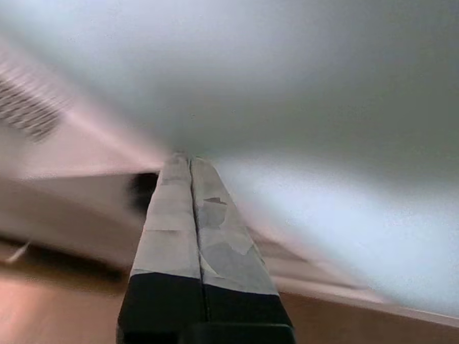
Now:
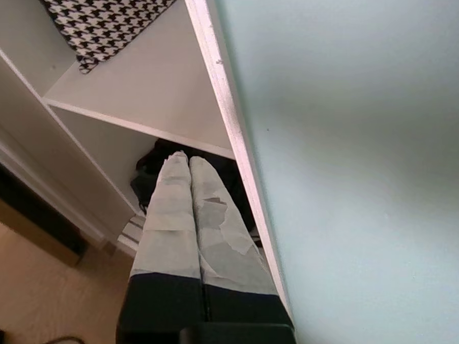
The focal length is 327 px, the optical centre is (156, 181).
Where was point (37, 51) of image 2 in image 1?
[5, 141]
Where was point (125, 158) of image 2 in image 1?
[119, 189]
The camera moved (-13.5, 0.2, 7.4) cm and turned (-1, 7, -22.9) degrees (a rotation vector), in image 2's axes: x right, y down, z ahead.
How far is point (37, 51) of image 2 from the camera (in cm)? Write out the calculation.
Same point in image 1: (5, 141)
Lens distortion: small
Corrected for the turn = (5, 141) rotated by (1, -7, 22.9) degrees = (-15, 65)
Parallax in x = -15 - 37 = -52 px
Pixels from centre = -15 - 156 = -171 px
Depth = (focal length × move right - pixels from centre × move ahead) / parallax = (327 × (-13.5) - (-171) × 7.4) / (-52) = (-4414.5 - (-1265.4)) / (-52) = -3149.1 / (-52) = 60.6 cm
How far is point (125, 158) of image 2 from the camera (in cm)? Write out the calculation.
Same point in image 1: (119, 189)
Lens distortion: small
Corrected for the turn = (119, 189) rotated by (1, -7, 22.9) degrees = (80, 160)
Parallax in x = 80 - 125 = -45 px
Pixels from centre = 80 - 156 = -76 px
Depth = (focal length × move right - pixels from centre × move ahead) / parallax = (327 × (-13.5) - (-76) × 7.4) / (-45) = (-4414.5 - (-562.4)) / (-45) = -3852.1 / (-45) = 85.6 cm
